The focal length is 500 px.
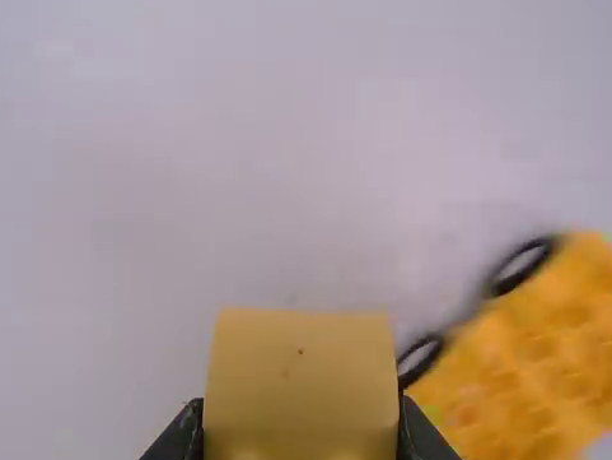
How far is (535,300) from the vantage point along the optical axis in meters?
0.160

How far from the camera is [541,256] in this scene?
174 millimetres

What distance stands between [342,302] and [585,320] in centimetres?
7.9

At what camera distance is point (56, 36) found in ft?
0.653

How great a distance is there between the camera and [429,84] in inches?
7.31

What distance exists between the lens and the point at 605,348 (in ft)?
0.512

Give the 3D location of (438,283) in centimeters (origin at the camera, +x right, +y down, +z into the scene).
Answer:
(4.8, 2.0, 18.3)

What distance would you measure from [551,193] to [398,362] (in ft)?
0.269

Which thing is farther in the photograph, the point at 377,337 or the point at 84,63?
the point at 84,63

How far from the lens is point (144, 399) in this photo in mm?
190

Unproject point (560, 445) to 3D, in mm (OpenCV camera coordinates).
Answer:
(79, 67, 154)

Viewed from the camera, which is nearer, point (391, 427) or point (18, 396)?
point (391, 427)

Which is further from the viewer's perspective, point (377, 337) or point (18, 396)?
point (18, 396)

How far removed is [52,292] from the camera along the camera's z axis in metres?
0.195

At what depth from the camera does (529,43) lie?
0.183m

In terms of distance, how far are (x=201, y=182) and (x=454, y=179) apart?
0.311ft

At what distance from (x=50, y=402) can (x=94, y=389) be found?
0.066 ft

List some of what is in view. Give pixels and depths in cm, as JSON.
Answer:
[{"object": "yellow block", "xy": [299, 409], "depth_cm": 8.0}]
